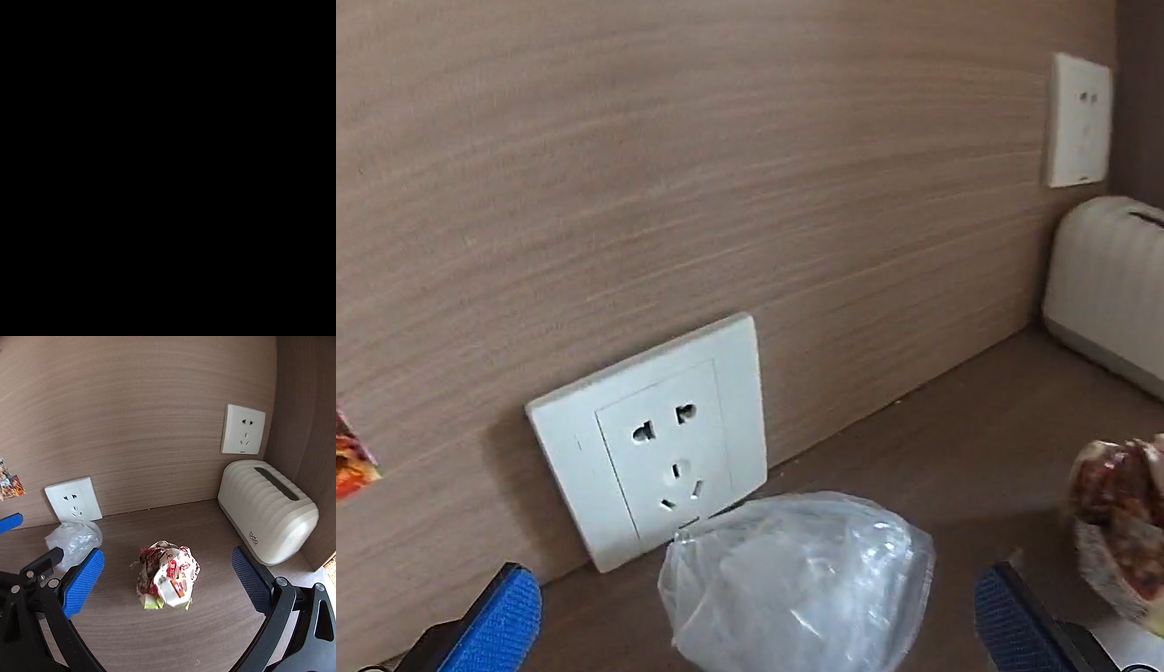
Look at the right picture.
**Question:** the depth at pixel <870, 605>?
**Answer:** 13.0 cm.

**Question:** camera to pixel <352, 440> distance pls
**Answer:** 12.9 cm.

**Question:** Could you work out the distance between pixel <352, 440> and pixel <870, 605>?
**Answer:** 16.1 cm.

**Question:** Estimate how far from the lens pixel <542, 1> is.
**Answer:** 11.8 cm.

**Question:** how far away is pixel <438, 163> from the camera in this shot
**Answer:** 12.1 cm.

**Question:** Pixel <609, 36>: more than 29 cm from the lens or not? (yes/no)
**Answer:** No.

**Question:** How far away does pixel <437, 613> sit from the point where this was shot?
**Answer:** 16.5 cm.

